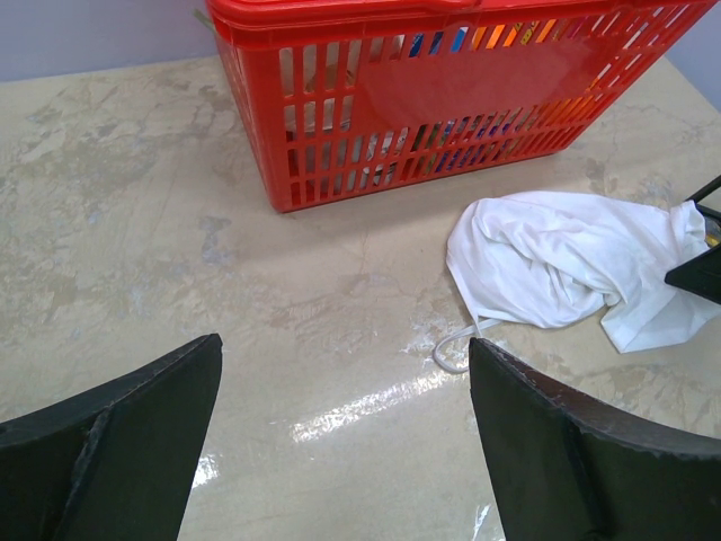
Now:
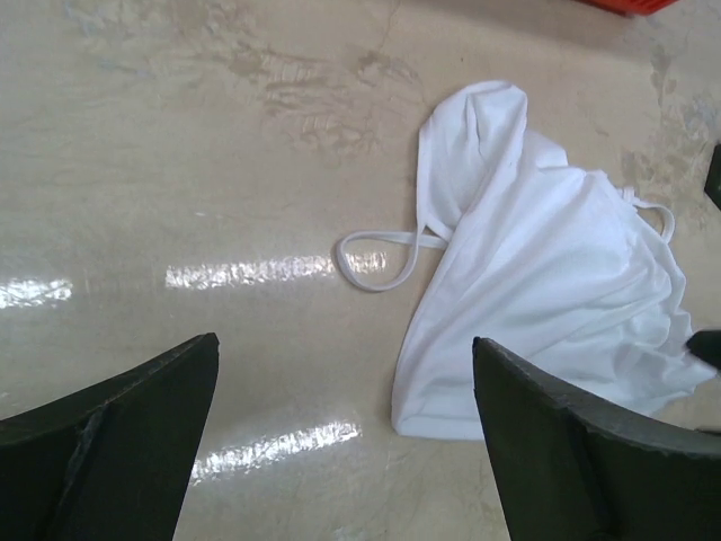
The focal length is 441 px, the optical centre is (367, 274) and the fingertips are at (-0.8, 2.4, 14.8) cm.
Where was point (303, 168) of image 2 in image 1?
[329, 370]
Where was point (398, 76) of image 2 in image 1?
[378, 283]
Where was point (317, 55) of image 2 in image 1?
[321, 294]
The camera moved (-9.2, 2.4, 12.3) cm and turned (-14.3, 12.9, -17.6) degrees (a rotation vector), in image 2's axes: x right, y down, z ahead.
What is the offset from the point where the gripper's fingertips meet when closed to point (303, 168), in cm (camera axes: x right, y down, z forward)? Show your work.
In image 1: (329, 370)
Lens distortion: small
With the camera's turn undone = (329, 370) rotated by (14.3, -12.9, 17.6) degrees = (216, 230)
Disparity in x = 216 - 303 = -87 px
Pixels from centre = 216 - 367 = -151 px
Depth = (focal length × move right - pixels from centre × move ahead) / disparity = (441 × (-9.2) - (-151) × 12.3) / (-87) = (-4057.2 - (-1857.3)) / (-87) = -2199.9 / (-87) = 25.3 cm
Right of the camera = (x - centre x) × depth / focal length = (303 - 367) × 25.3 / 441 = -3.7 cm
Down from the camera = (y - centre y) × depth / focal length = (168 - 274) × 25.3 / 441 = -6.1 cm
From the fingertips = (right, down, depth) - fingertips = (-3.7, -6.1, 25.3) - (-0.8, 2.4, 14.8) = (-2.9, -8.5, 10.5) cm
Between the fingers? no
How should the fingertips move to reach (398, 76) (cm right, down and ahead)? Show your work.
In image 1: (378, 283)
Lens distortion: small
With the camera's turn undone = (378, 283) rotated by (14.3, -12.9, 17.6) degrees = (292, 159)
Disparity in x = 292 - 398 = -106 px
Pixels from centre = 292 - 367 = -75 px
Depth = (focal length × move right - pixels from centre × move ahead) / disparity = (441 × (-9.2) - (-75) × 12.3) / (-106) = (-4057.2 - (-922.5)) / (-106) = -3134.7 / (-106) = 29.6 cm
Right of the camera = (x - centre x) × depth / focal length = (398 - 367) × 29.6 / 441 = 2.1 cm
Down from the camera = (y - centre y) × depth / focal length = (76 - 274) × 29.6 / 441 = -13.3 cm
From the fingertips = (right, down, depth) - fingertips = (2.1, -13.3, 29.6) - (-0.8, 2.4, 14.8) = (2.9, -15.7, 14.8) cm
Between the fingers? no
